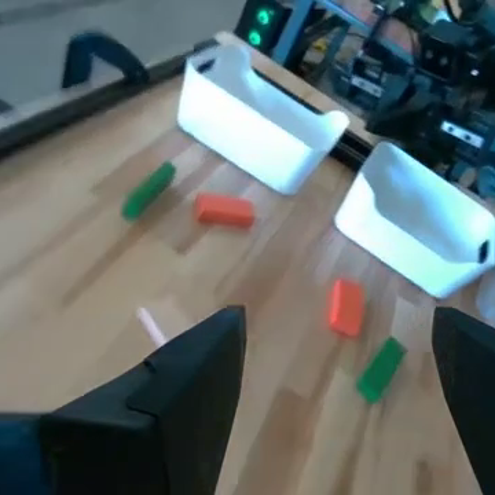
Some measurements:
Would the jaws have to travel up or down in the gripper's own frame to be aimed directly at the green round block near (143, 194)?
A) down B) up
A) down

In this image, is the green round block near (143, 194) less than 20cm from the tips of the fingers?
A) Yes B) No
B) No

